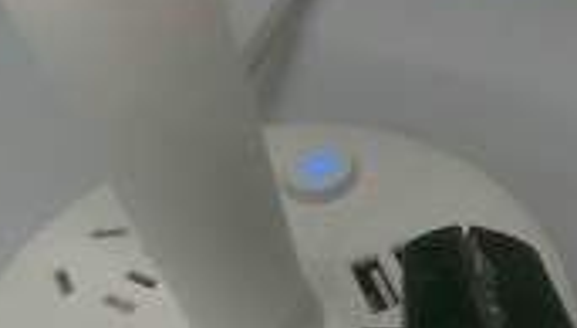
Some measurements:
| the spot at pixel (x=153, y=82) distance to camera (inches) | 3.3 |
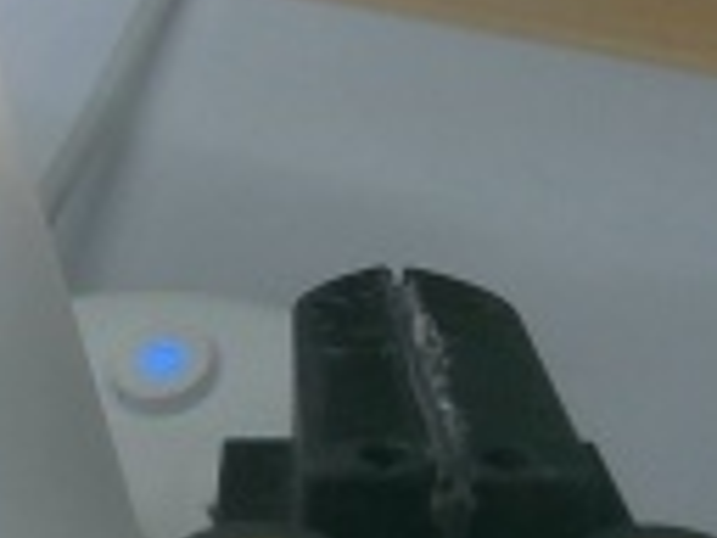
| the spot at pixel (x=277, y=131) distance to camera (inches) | 10.5 |
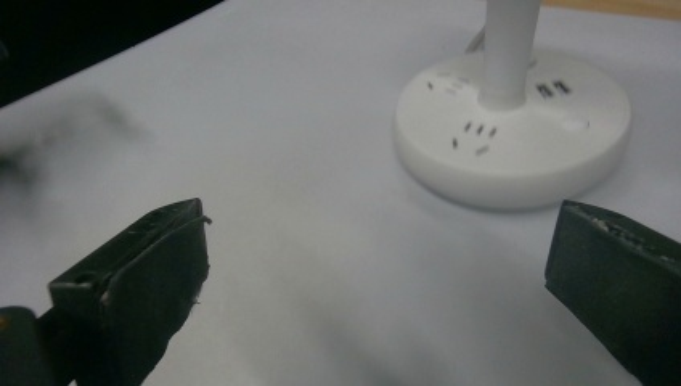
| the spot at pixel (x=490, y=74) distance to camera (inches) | 6.9 |
